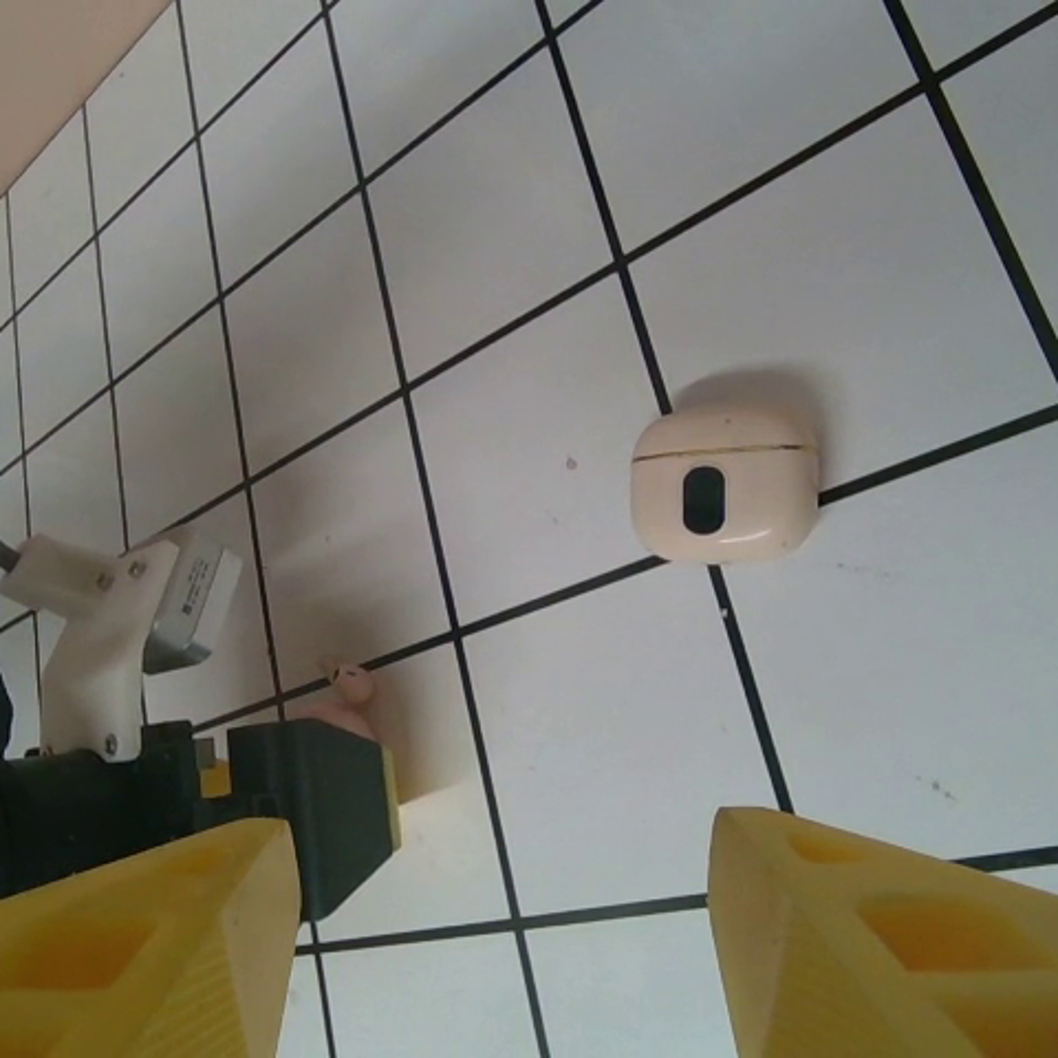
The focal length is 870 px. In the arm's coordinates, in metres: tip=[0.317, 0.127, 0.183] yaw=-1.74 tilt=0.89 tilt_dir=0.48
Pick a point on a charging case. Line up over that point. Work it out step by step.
Charging case: at (724, 474)
Going straight down, the gripper lands at: (894, 769)
Offset right in the picture ≈ -0.029 m
Offset up in the picture ≈ 0.079 m
Picture right, in the arm's axes = (cos(yaw), sin(yaw)) = (cos(-1.74), sin(-1.74)) = (-0.168, -0.986)
Picture up, in the arm's axes = (-sin(yaw), cos(yaw)) = (0.986, -0.168)
Move = offset right * picture right + offset up * picture up = -0.029 * (-0.168, -0.986) + 0.079 * (0.986, -0.168) = (0.083, 0.015) m
Goal = tip + move = (0.317, 0.127) + (0.083, 0.015) = (0.400, 0.142) m
Distance to move = sqrt(0.083^2 + 0.015^2) = 0.084 m
Already lined up (within 0.02 m)? 0.084 >= 0.02, so no
